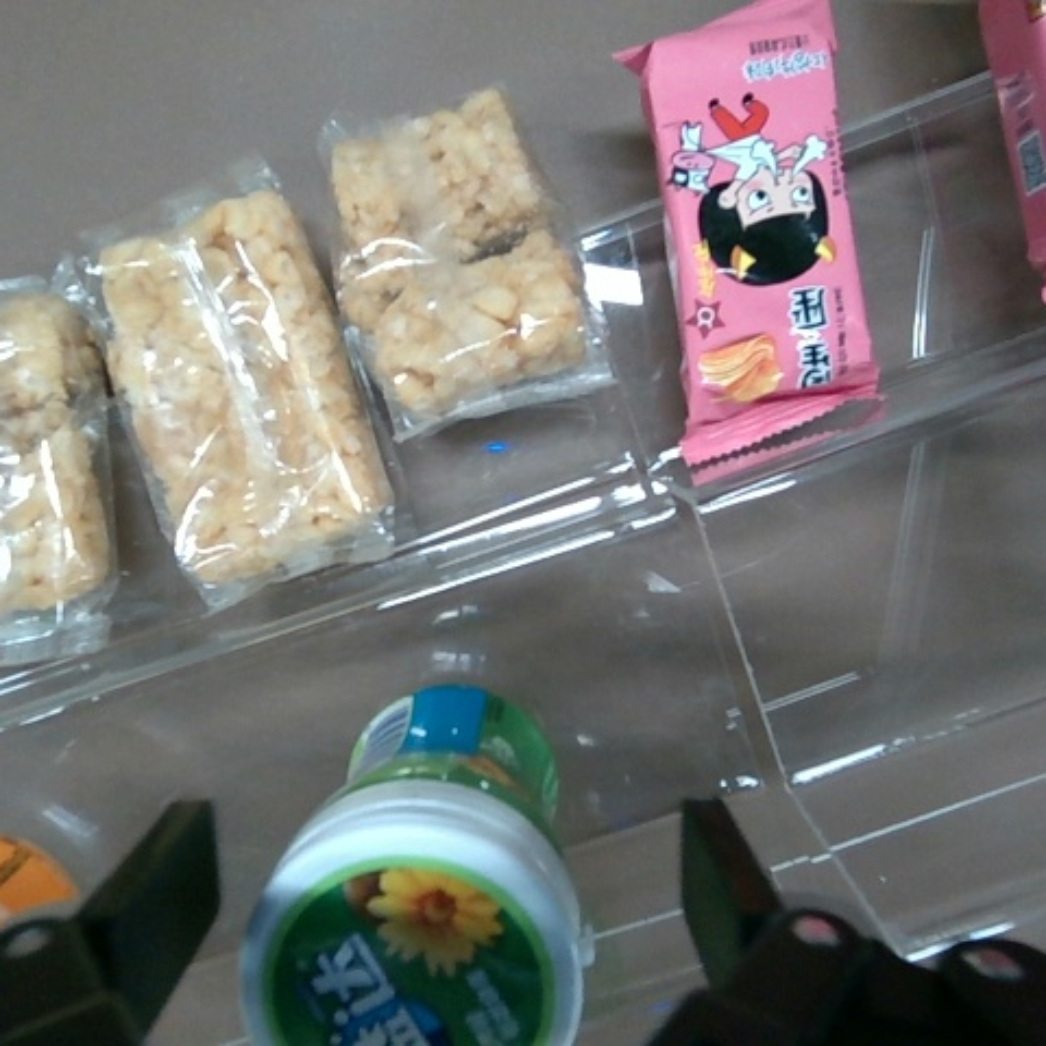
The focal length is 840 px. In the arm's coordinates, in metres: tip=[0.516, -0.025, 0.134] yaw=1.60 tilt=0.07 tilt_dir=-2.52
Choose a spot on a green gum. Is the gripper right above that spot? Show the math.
Green gum: at (419, 916)
Spot straight below the gripper: (455, 812)
Error right in the image ≈ -0.003 m
Error up in the image ≈ -0.004 m
Image right, in the arm's axes = (cos(yaw), sin(yaw)) = (cos(1.60), sin(1.60)) = (-0.029, 1.000)
Image up, in the arm's axes = (-sin(yaw), cos(yaw)) = (-1.000, -0.029)
Move = error right · image right + error up · image up = -0.003 · (-0.029, 1.000) + (-0.004) · (-1.000, -0.029) = (0.004, -0.003) m
Target = tip + move = (0.516, -0.025) + (0.004, -0.003) = (0.520, -0.028) m
Length of the move = √(0.004² + (-0.003)²) = 0.005 m
Lined up (within 0.02 m)? 0.005 < 0.02, so yes
